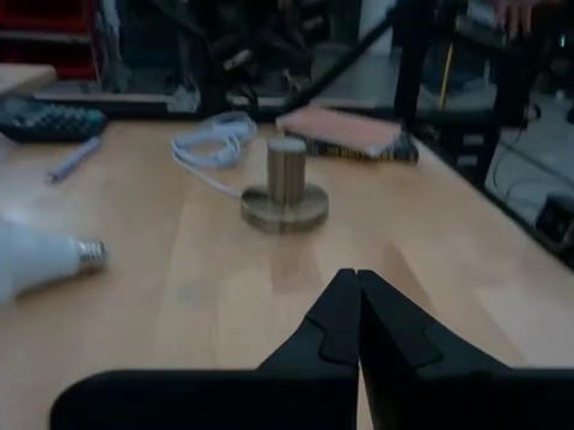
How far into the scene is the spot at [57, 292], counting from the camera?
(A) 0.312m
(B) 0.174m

A

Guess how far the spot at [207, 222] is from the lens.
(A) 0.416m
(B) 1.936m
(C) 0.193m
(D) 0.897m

A

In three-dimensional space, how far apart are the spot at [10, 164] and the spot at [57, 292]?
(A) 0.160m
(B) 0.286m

B

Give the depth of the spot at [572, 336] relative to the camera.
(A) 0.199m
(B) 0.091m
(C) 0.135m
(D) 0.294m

D

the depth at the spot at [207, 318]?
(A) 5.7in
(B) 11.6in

B

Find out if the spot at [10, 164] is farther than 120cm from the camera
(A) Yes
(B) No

B

